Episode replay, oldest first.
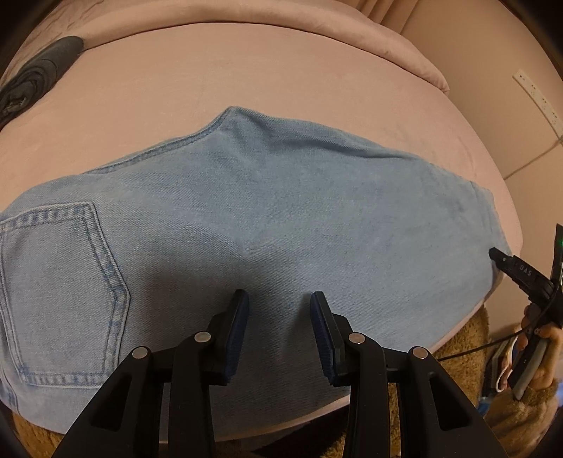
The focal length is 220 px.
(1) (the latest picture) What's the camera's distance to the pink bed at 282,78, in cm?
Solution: 19.8 centimetres
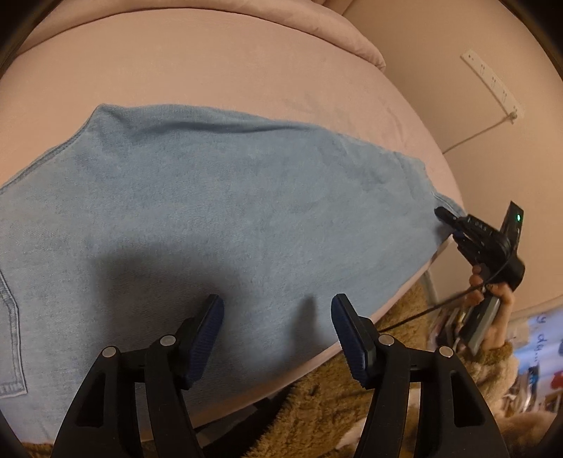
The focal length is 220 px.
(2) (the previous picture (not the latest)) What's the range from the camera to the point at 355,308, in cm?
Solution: 12.4 centimetres
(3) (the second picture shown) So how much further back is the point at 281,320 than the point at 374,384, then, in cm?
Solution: 5.8 centimetres
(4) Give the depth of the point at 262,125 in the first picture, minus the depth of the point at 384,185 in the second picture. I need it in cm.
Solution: -7.5 centimetres
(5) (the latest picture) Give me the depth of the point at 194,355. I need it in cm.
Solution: 7.2 centimetres
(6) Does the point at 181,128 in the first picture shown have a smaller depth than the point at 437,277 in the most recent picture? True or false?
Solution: true
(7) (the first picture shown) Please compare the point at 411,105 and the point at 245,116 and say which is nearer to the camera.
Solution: the point at 245,116
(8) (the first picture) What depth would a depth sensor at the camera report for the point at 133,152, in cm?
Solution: 12.3 centimetres
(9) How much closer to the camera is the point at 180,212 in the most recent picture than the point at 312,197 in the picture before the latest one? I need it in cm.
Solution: 2.4 centimetres
